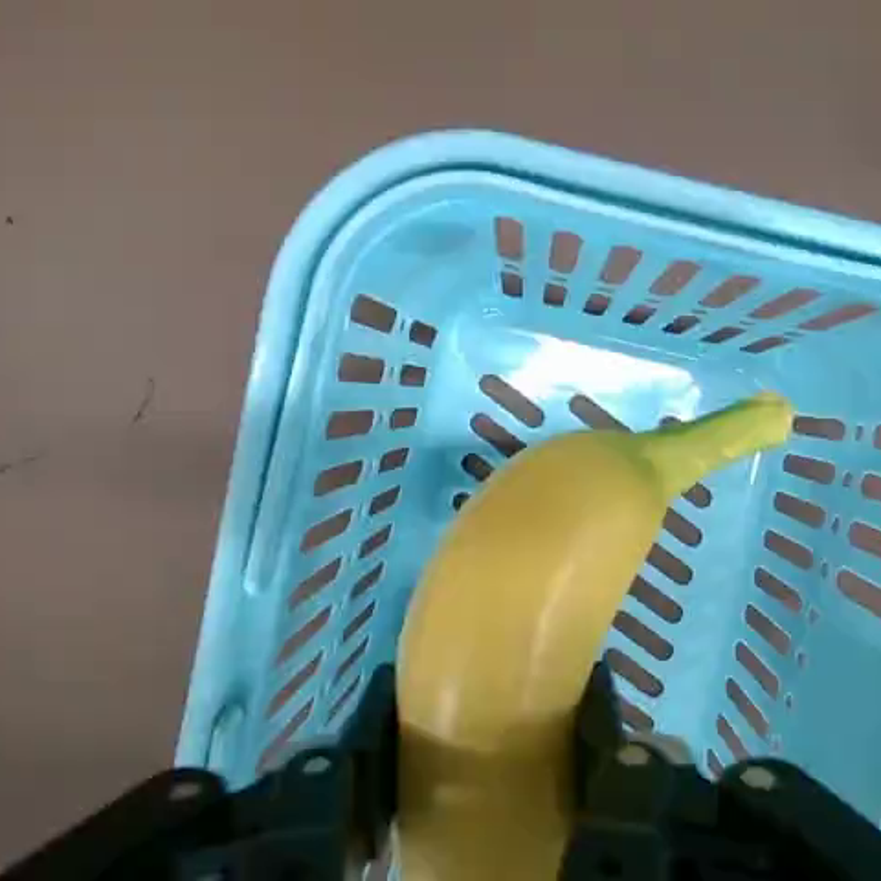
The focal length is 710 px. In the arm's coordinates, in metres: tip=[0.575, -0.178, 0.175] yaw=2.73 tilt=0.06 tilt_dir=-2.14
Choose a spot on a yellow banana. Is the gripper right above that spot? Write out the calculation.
Yellow banana: pixel (531, 582)
Spot straight below the gripper: (497, 692)
Offset right in the image ≈ 0.008 m
Offset up in the image ≈ 0.030 m
Image right, in the arm's axes = (cos(yaw), sin(yaw)) = (cos(2.73), sin(2.73)) = (-0.916, 0.400)
Image up, in the arm's axes = (-sin(yaw), cos(yaw)) = (-0.400, -0.916)
Move = offset right * image right + offset up * image up = 0.008 * (-0.916, 0.400) + 0.030 * (-0.400, -0.916) = (-0.019, -0.024) m
Target = tip + move = (0.575, -0.178) + (-0.019, -0.024) = (0.556, -0.202) m
Distance to move = sqrt((-0.019)^2 + (-0.024)^2) = 0.031 m
Lined up (within 0.02 m)? 0.031 >= 0.02, so no
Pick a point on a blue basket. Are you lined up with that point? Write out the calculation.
Blue basket: pixel (646, 175)
Spot straight below the gripper: (497, 692)
Offset right in the image ≈ 0.036 m
Offset up in the image ≈ 0.115 m
Image right, in the arm's axes = (cos(yaw), sin(yaw)) = (cos(2.73), sin(2.73)) = (-0.916, 0.400)
Image up, in the arm's axes = (-sin(yaw), cos(yaw)) = (-0.400, -0.916)
Move = offset right * image right + offset up * image up = 0.036 * (-0.916, 0.400) + 0.115 * (-0.400, -0.916) = (-0.079, -0.091) m
Target = tip + move = (0.575, -0.178) + (-0.079, -0.091) = (0.496, -0.269) m
Distance to move = sqrt((-0.079)^2 + (-0.091)^2) = 0.121 m
Lined up (within 0.02 m)? 0.121 >= 0.02, so no
